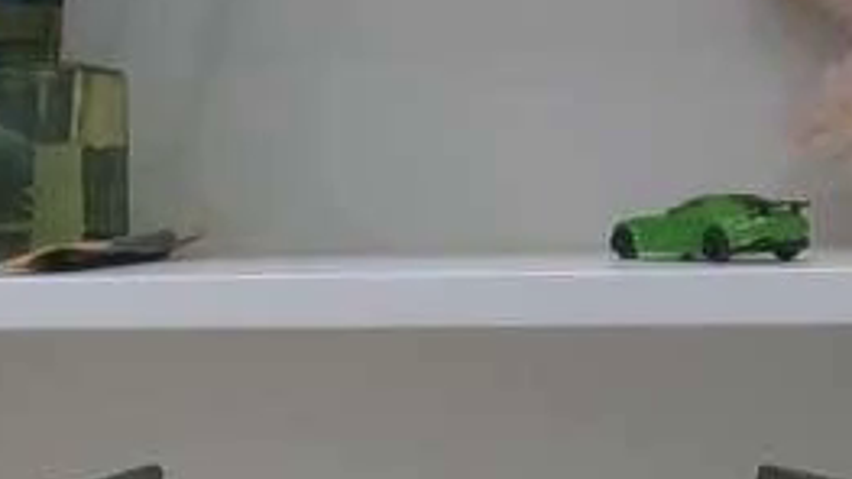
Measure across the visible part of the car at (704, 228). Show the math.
True size: about 7.6 cm
Opposite edges: (613, 228), (808, 228)
Size in pixels = 808 - 613 = 195 px
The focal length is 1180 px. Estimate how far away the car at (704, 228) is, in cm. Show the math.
Distance = focal length * true size / size in pixels = 1180 * 7.6 / 195 = 46.0 cm
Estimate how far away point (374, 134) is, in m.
0.660
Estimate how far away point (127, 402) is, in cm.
68.8
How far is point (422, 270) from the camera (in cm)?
46.2
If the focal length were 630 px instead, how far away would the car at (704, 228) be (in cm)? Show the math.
Distance = focal length * true size / size in pixels = 630 * 7.6 / 195 = 24.6 cm
